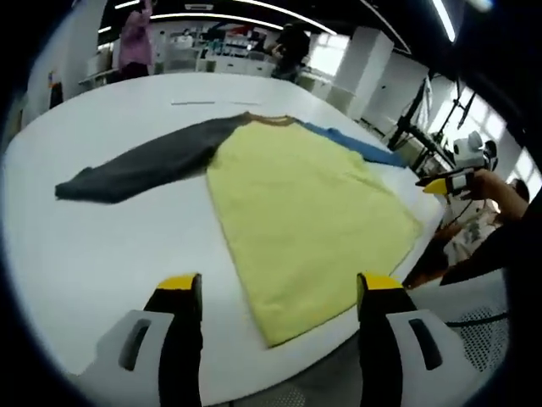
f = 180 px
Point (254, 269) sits 16.3 cm from the camera.
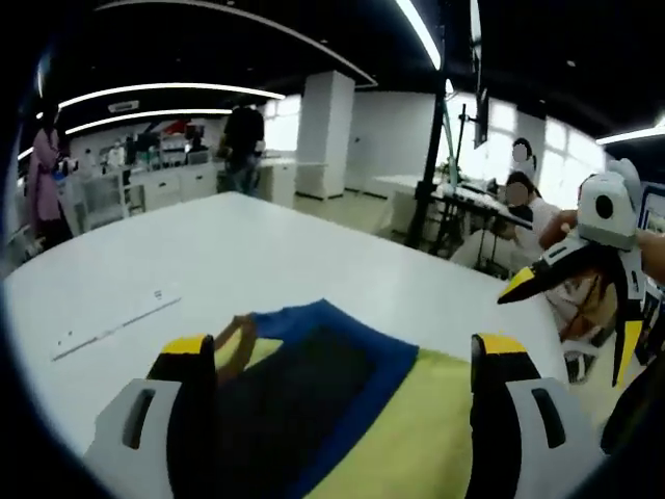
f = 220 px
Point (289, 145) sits 483.6 cm from the camera.
